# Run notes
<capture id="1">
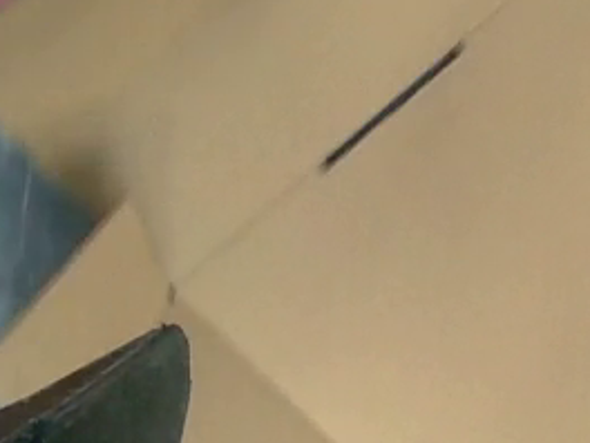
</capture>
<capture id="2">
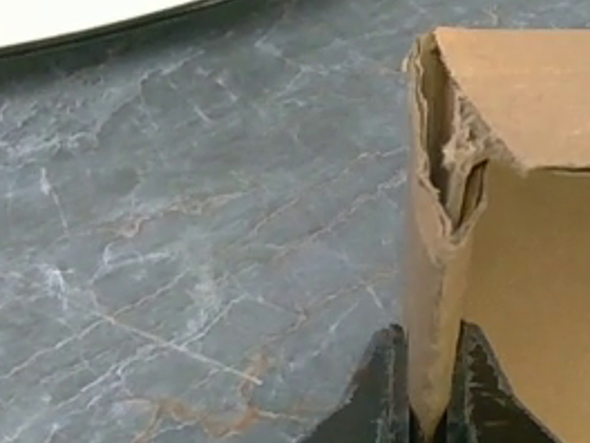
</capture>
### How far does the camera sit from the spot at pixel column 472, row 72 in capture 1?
288 millimeters

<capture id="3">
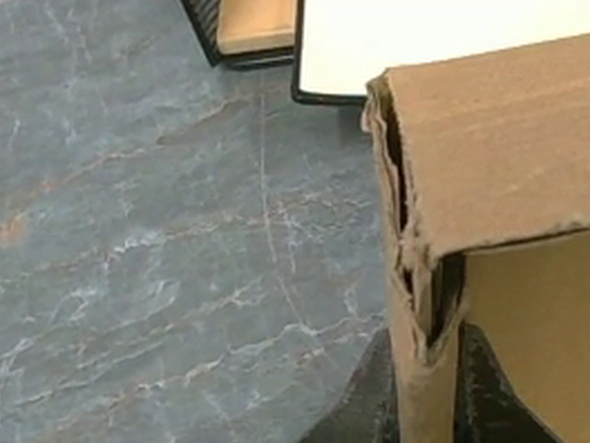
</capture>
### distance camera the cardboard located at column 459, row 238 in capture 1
306 millimeters

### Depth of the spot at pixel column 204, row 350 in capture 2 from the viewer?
290 millimeters

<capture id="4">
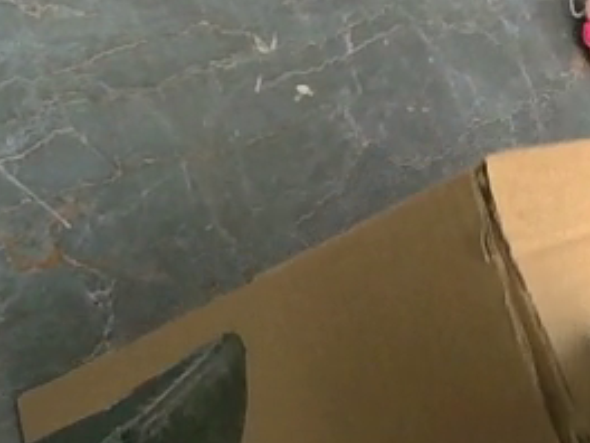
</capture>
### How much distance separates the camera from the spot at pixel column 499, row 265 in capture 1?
316 millimeters

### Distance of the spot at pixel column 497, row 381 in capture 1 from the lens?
333 millimeters

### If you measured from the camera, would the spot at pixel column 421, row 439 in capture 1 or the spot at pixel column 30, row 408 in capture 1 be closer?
the spot at pixel column 30, row 408 in capture 1

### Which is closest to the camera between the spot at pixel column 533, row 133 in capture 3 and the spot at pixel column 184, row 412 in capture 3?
the spot at pixel column 533, row 133 in capture 3

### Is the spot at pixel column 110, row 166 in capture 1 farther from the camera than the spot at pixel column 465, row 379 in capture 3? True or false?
true

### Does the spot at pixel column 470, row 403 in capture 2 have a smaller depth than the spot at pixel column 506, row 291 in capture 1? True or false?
true

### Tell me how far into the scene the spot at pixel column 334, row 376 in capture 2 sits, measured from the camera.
284 millimeters

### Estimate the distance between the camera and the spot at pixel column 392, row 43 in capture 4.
416 millimeters

